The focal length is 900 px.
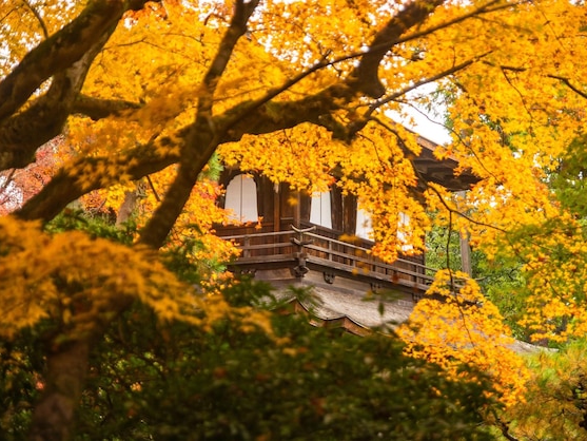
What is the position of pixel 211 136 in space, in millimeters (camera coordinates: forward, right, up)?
(8204, -747, 761)

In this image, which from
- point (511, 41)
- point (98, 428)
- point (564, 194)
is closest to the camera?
point (98, 428)

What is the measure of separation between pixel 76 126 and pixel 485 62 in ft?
23.2

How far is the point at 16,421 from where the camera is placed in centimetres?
736

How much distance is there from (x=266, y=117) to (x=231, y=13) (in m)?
4.38

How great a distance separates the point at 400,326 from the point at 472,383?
72 centimetres

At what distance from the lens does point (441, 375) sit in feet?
22.2

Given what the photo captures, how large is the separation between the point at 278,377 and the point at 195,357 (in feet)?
3.85

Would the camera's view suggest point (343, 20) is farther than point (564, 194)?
No

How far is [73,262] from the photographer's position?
6.21m

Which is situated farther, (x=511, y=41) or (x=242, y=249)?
(x=242, y=249)

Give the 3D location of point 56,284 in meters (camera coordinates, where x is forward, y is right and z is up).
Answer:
(6.93, -1.82, -0.49)

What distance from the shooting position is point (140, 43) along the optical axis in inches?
494

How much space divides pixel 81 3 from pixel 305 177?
5.39 meters

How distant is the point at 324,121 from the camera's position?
33.6ft

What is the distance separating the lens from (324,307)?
60.2ft

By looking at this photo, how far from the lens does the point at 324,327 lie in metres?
6.65

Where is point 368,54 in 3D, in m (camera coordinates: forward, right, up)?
(9.71, 0.81, 1.79)

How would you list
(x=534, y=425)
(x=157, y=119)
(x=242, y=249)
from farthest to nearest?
(x=242, y=249), (x=534, y=425), (x=157, y=119)

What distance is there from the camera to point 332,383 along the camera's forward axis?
20.2 feet

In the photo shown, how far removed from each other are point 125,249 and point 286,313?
1.52 m

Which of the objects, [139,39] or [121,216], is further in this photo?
[121,216]

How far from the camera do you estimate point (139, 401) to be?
6520 millimetres
